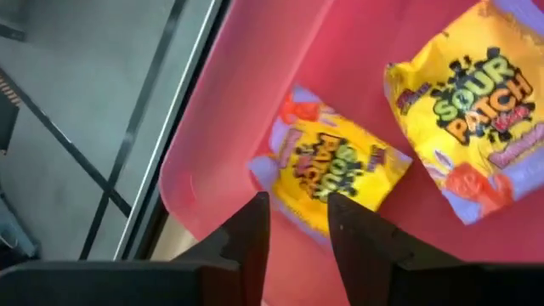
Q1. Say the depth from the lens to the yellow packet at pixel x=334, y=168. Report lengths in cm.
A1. 15.5 cm

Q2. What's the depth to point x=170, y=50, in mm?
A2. 1393 mm

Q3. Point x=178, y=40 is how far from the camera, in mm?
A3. 1372 mm

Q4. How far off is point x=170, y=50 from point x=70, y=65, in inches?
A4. 36.3 in

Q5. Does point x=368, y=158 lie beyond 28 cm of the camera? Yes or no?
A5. no

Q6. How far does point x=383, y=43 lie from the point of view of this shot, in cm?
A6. 15.5 cm

